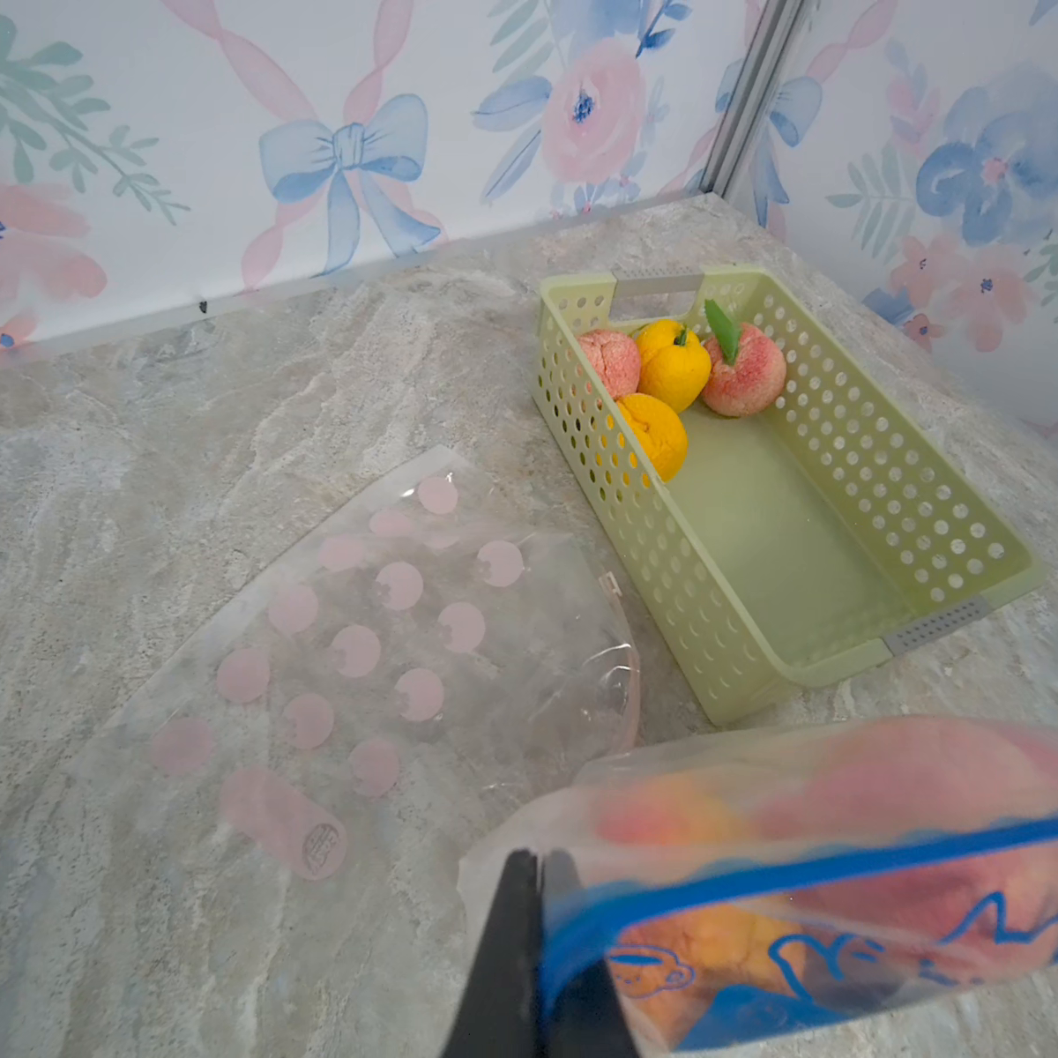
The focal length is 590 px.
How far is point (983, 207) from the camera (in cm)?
59.1
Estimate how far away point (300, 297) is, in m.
0.47
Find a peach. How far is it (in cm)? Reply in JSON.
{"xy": [743, 387], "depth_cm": 45.4}
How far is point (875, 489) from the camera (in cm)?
43.1
